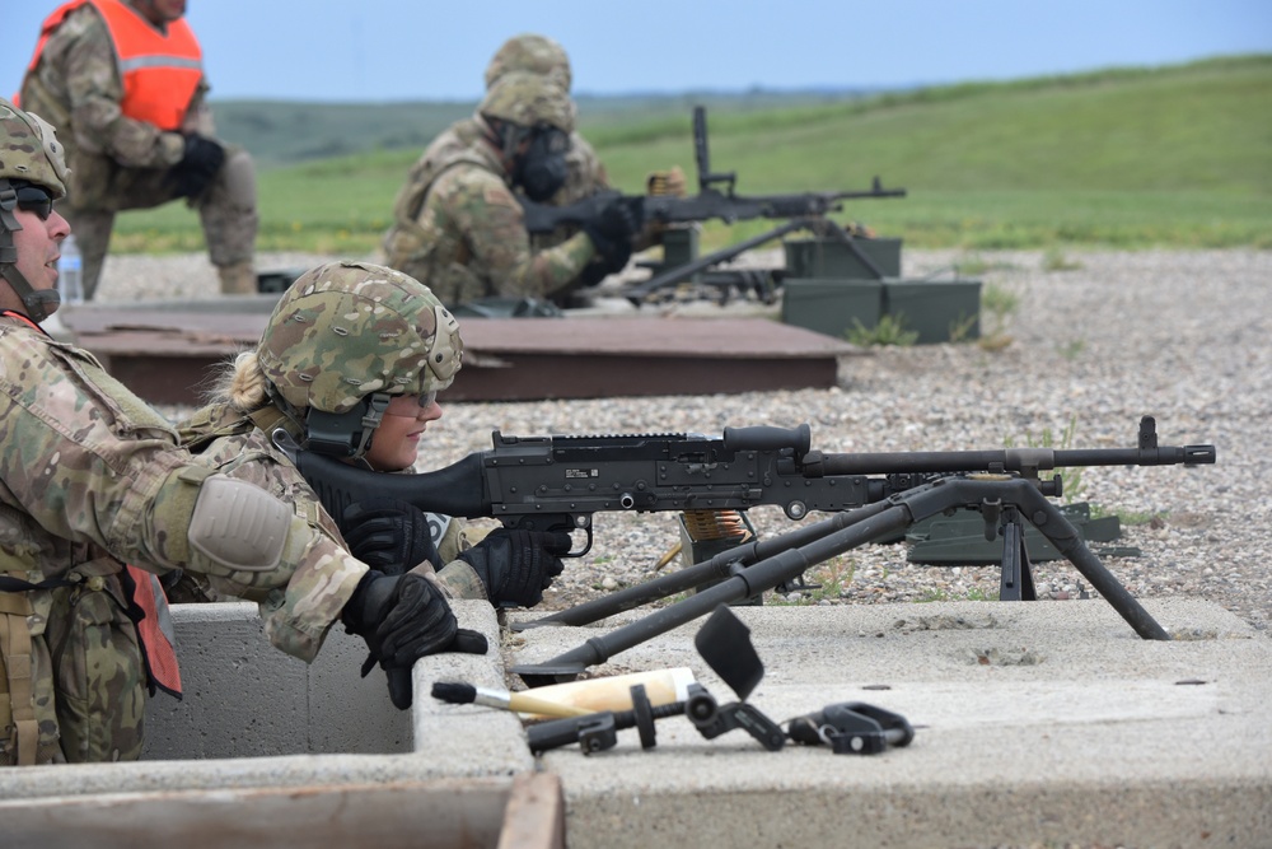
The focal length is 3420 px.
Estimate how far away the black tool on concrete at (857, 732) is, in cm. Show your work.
Edge pixels: (787, 725), (914, 730)
Physical size ≈ 23.4 cm
Size in the image = sqrt((914 - 787)^2 + (730 - 725)^2) = 127 px
Distance = focal length * physical size / size in the image = 3420 * 23.4 / 127 = 630.1 cm
